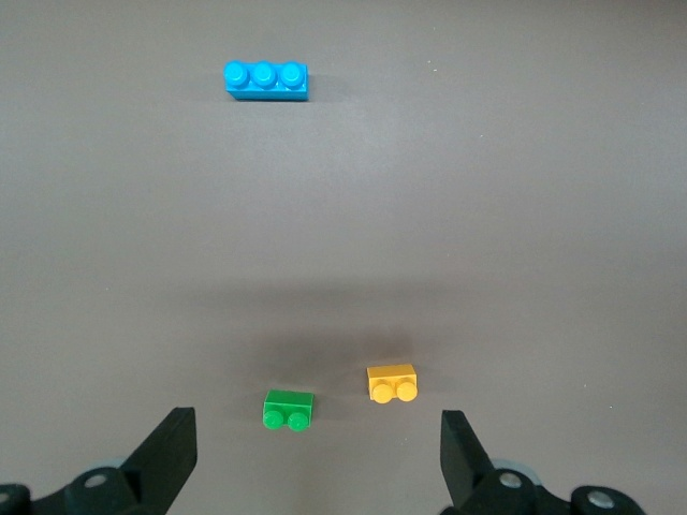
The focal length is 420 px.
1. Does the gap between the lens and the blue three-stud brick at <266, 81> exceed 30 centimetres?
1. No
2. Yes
2. Yes
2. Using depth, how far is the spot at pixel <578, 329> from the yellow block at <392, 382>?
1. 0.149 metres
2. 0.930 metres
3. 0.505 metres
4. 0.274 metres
4. 0.274 metres
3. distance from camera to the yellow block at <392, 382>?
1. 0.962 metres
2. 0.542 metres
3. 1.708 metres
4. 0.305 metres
2. 0.542 metres
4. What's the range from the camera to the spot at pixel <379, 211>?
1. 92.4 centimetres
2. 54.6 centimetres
2. 54.6 centimetres
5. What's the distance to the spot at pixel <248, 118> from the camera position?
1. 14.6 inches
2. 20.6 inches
2. 20.6 inches
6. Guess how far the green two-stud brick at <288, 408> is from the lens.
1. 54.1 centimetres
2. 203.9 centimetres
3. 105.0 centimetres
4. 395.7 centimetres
1. 54.1 centimetres
